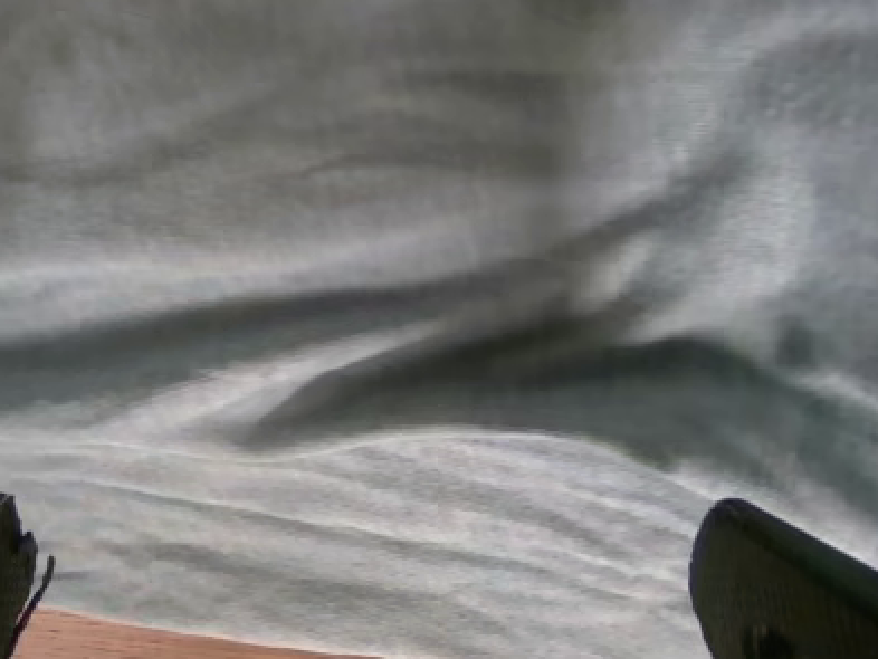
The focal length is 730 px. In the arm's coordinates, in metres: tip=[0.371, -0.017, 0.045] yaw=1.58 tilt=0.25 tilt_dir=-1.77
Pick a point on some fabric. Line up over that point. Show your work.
Fabric: at (369, 233)
Spot straight below the gripper: (428, 346)
Gap right in the picture: about -0.013 m
Gap up in the picture: about 0.022 m
Picture right, in the arm's axes = (cos(yaw), sin(yaw)) = (cos(1.58), sin(1.58)) = (-0.009, 1.000)
Picture up, in the arm's axes = (-sin(yaw), cos(yaw)) = (-1.000, -0.009)
Move = gap right * picture right + gap up * picture up = -0.013 * (-0.009, 1.000) + 0.022 * (-1.000, -0.009) = (-0.022, -0.013) m
Target = tip + move = (0.371, -0.017) + (-0.022, -0.013) = (0.349, -0.030) m
Distance to move = sqrt((-0.022)^2 + (-0.013)^2) = 0.026 m
Already lined up (within 0.02 m)? 0.026 >= 0.02, so no
